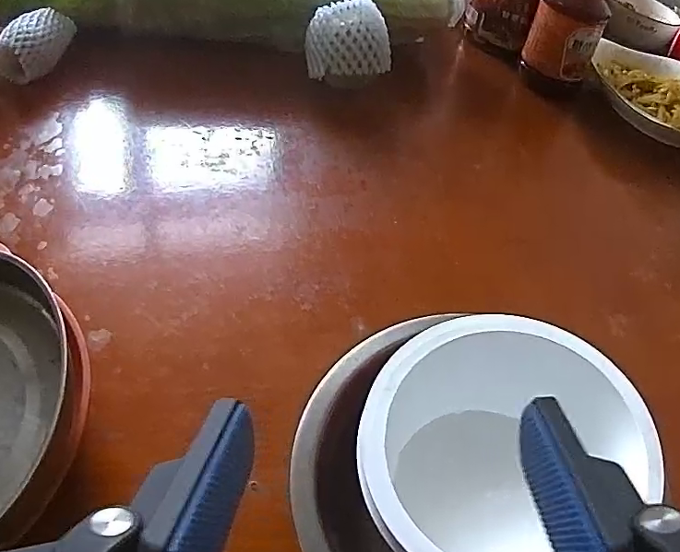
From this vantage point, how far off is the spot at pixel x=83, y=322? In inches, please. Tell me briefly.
From the viewpoint of this photo, the spot at pixel x=83, y=322 is 10.1 in away.
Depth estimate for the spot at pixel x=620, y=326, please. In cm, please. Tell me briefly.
The spot at pixel x=620, y=326 appears at a camera distance of 29.9 cm.
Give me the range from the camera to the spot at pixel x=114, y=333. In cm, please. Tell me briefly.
From the lens, the spot at pixel x=114, y=333 is about 25.6 cm away.
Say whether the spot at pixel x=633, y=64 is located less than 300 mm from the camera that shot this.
no
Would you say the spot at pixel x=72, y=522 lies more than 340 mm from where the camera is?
no
